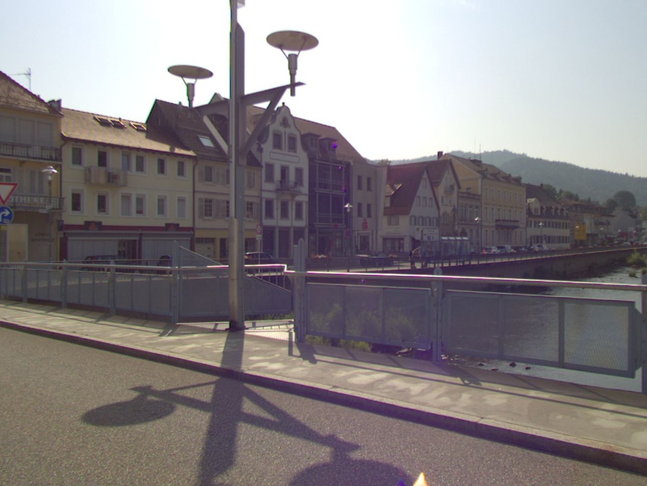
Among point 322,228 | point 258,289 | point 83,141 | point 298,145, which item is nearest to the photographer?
point 258,289

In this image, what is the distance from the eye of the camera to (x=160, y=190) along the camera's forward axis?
44.2 m

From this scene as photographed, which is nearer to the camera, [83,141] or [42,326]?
[42,326]

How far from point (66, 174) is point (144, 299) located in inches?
1241

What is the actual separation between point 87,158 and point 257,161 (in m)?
16.9

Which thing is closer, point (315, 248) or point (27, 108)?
point (27, 108)

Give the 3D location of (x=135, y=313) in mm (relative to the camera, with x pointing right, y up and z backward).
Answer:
(-3693, -1343, -10953)

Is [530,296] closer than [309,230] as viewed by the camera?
Yes

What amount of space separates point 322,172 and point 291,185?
697 centimetres

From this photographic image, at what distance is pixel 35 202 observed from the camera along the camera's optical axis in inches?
1385

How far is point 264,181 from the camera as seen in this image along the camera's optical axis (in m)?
53.1

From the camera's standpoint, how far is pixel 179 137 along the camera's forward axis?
47.6m

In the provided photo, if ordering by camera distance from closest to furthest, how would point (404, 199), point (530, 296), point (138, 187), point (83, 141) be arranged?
point (530, 296) < point (83, 141) < point (138, 187) < point (404, 199)

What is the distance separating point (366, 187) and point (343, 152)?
5279 millimetres

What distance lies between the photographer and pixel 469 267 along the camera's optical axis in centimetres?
5067

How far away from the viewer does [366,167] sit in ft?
219

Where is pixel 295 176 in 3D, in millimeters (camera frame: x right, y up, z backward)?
(-2857, 6616, -56630)

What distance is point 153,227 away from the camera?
4360 centimetres

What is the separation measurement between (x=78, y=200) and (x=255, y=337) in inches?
976

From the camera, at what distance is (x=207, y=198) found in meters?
47.8

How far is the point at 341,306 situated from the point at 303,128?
60.0 meters

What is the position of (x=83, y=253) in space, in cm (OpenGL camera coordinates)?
(-1680, -69, -3917)

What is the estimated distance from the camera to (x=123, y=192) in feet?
137
